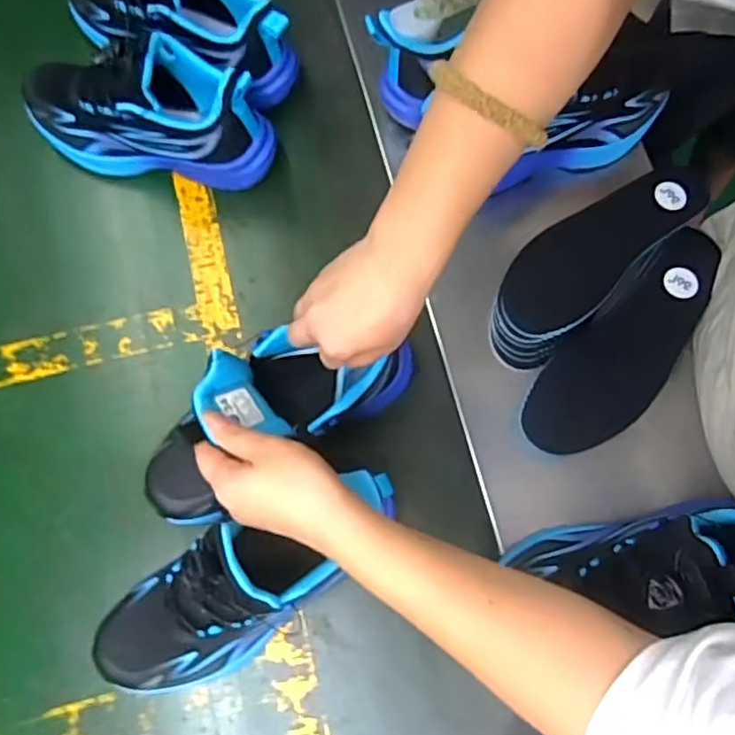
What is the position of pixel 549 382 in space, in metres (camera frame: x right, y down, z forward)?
(0.147, 0.012, 0.503)

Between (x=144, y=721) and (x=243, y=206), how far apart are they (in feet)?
1.440

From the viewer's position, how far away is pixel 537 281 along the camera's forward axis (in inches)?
20.63

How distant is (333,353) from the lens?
39.3 cm

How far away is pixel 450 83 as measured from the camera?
322 mm

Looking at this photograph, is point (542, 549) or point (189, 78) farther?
point (189, 78)

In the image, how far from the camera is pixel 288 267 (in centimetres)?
58.7

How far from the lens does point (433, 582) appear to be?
0.322m

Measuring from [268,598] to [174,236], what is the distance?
35.5cm

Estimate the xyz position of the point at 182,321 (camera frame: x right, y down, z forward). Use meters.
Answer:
(-0.164, -0.041, 0.577)

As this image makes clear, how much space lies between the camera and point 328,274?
397 mm

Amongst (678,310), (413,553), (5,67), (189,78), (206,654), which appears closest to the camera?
(413,553)

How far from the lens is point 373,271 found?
377 mm

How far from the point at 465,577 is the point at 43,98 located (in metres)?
0.549

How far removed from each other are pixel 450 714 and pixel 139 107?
0.533 m

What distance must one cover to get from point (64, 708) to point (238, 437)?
27.8cm

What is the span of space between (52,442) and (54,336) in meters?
0.094

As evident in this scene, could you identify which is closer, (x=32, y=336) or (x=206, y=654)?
(x=206, y=654)

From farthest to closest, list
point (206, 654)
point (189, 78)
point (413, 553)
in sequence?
point (189, 78), point (206, 654), point (413, 553)

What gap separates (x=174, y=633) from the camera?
441mm

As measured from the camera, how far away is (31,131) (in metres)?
0.634

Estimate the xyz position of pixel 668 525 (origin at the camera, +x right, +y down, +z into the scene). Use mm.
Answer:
(191, 100, 392)

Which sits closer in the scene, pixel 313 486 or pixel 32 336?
pixel 313 486
